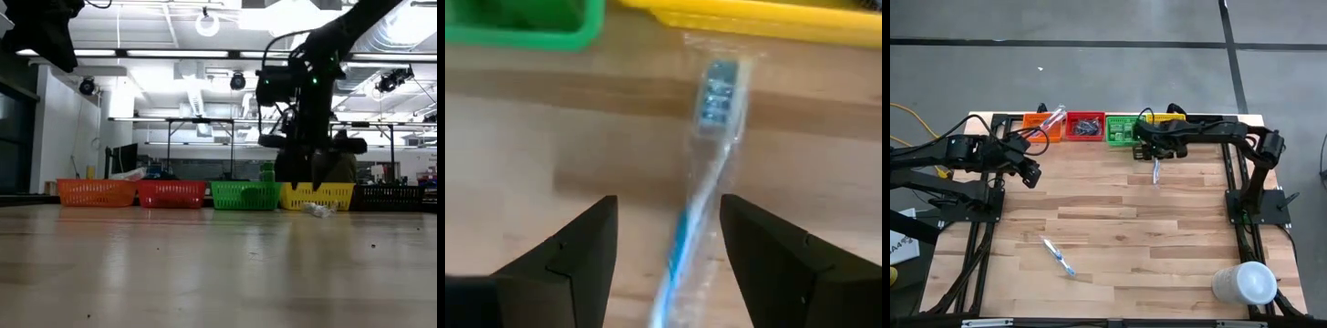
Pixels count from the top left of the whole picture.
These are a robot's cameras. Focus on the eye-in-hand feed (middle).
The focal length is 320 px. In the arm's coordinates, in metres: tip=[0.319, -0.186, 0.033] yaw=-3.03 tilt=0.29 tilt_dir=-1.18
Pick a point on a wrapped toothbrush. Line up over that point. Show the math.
Wrapped toothbrush: at (702, 182)
Going straight down, the gripper lands at: (673, 184)
Gap right in the image ≈ 0.013 m
Gap up in the image ≈ 0.001 m
Image right, in the arm's axes = (cos(yaw), sin(yaw)) = (cos(-3.03), sin(-3.03)) = (-0.994, -0.111)
Image up, in the arm's axes = (-sin(yaw), cos(yaw)) = (0.111, -0.994)
Move = gap right * image right + gap up * image up = 0.013 * (-0.994, -0.111) + 0.001 * (0.111, -0.994) = (-0.013, -0.002) m
Target = tip + move = (0.319, -0.186) + (-0.013, -0.002) = (0.306, -0.188) m
Distance to move = sqrt((-0.013)^2 + (-0.002)^2) = 0.013 m
Lined up already (within 0.02 m)? 0.013 < 0.02, so yes
